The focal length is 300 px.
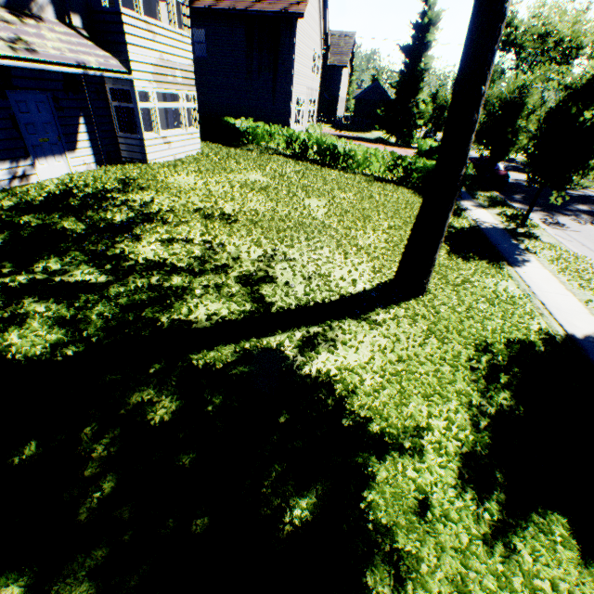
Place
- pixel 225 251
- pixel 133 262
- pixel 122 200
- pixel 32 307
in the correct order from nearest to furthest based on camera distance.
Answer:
pixel 32 307 → pixel 133 262 → pixel 225 251 → pixel 122 200

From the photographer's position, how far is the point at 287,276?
266 inches

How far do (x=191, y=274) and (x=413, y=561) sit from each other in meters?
5.39

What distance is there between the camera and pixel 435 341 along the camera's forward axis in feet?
19.7

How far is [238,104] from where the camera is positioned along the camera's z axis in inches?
843

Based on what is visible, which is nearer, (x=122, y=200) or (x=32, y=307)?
(x=32, y=307)

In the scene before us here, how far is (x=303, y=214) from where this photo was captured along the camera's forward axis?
1036 centimetres

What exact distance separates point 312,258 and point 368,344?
3.09 m

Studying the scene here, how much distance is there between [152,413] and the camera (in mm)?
3504

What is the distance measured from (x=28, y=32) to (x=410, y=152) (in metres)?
35.6

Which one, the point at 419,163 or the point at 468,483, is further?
the point at 419,163

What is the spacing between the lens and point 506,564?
309cm

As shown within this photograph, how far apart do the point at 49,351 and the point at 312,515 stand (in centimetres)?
379

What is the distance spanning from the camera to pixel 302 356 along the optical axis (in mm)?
4734

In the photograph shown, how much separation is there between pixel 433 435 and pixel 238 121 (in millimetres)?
19973

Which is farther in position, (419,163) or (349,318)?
(419,163)

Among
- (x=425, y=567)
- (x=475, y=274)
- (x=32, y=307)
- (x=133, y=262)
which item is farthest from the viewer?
(x=475, y=274)

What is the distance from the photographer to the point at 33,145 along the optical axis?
8578mm

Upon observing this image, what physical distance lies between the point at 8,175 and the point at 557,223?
22.3 meters

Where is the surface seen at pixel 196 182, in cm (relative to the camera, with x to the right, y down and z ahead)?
(-373, -425, 1100)

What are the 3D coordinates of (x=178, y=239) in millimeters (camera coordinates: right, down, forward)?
(-2803, -1352, 7035)

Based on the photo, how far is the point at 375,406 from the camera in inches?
169

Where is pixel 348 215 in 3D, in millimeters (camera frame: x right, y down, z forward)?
(1928, -3040, 11117)
